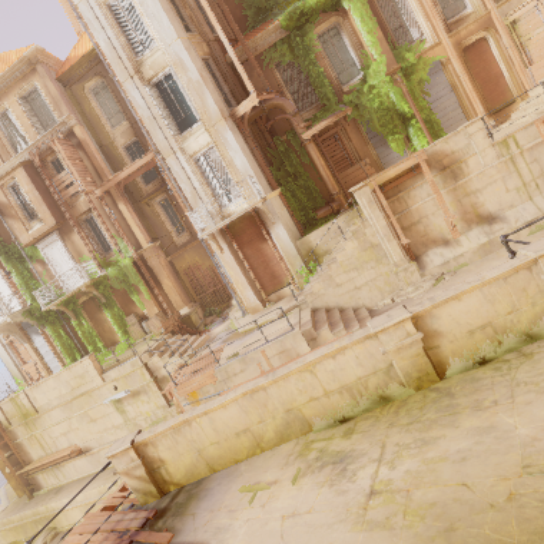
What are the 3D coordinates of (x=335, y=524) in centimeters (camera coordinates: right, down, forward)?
(71, 297, 534)

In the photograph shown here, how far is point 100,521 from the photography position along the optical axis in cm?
791

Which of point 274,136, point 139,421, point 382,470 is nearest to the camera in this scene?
point 382,470

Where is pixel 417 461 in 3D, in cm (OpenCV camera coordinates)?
(173, 234, 577)

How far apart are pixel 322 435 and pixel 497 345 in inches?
115

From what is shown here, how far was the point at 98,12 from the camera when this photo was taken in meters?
20.3

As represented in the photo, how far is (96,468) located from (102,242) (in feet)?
42.3

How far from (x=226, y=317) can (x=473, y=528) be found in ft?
71.7

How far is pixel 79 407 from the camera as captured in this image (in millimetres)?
22211

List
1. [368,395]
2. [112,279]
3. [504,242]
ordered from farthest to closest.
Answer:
[112,279] > [504,242] > [368,395]

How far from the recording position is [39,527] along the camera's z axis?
22.2 metres

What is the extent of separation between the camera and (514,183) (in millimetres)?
18262

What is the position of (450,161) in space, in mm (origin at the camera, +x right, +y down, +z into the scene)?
(6357, -4000, 18269)

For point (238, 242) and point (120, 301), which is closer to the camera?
point (238, 242)

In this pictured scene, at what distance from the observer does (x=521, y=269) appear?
7044mm

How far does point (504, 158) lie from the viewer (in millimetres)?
17995

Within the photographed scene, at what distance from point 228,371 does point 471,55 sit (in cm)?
1838

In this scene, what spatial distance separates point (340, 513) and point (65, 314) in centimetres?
2510

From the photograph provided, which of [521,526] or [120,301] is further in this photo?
[120,301]

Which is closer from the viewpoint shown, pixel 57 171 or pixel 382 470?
pixel 382 470

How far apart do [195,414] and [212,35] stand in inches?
811

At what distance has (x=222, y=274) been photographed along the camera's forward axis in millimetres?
22136

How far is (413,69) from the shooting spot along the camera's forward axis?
2266 cm
